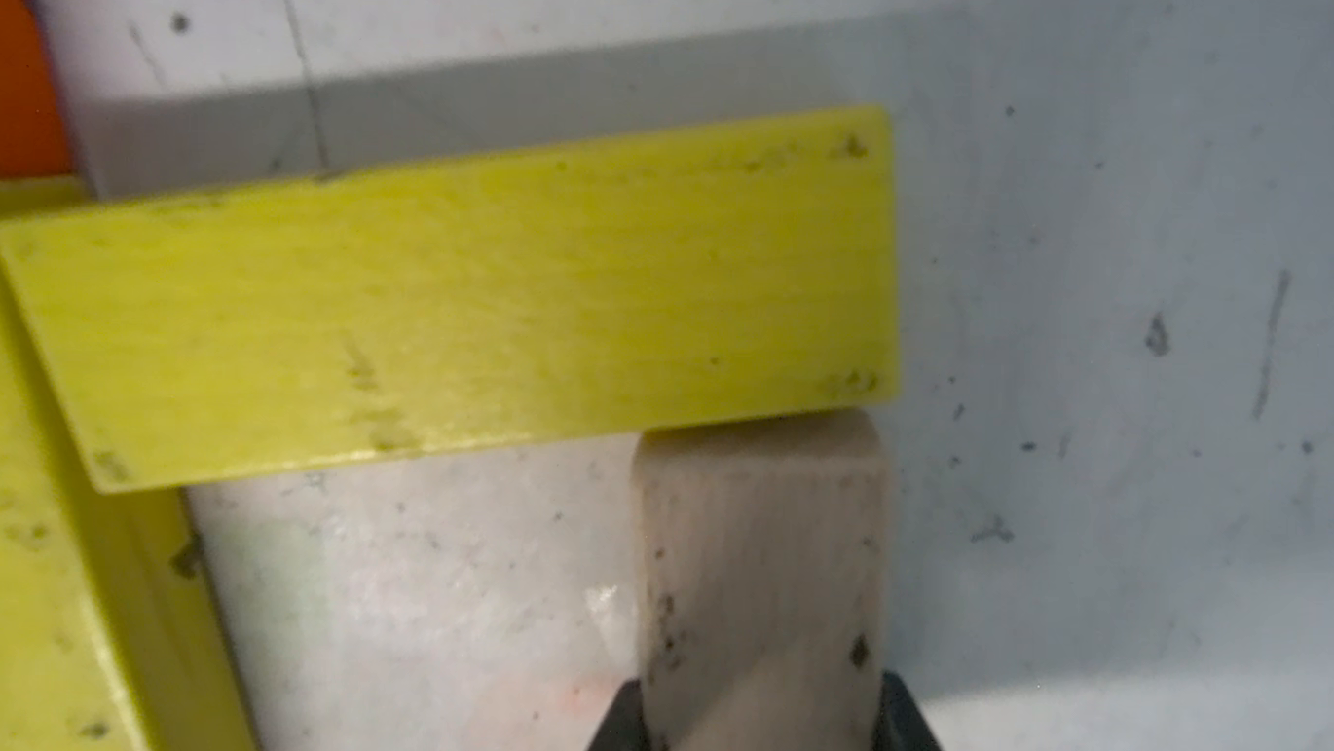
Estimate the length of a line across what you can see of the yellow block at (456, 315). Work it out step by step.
Actual size: about 2.9 cm
Opposite edges: (438, 161), (472, 447)
Size in pixels = sqrt((472 - 438)^2 + (447 - 161)^2) = 288 px
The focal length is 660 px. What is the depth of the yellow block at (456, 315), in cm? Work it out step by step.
Depth = focal length * actual size / size in pixels = 660 * 2.9 / 288 = 6.6 cm
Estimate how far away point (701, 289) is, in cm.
7.0
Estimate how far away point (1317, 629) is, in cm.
9.7
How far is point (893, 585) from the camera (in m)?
0.094
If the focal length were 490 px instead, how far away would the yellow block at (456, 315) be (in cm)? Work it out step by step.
Depth = focal length * actual size / size in pixels = 490 * 2.9 / 288 = 4.9 cm
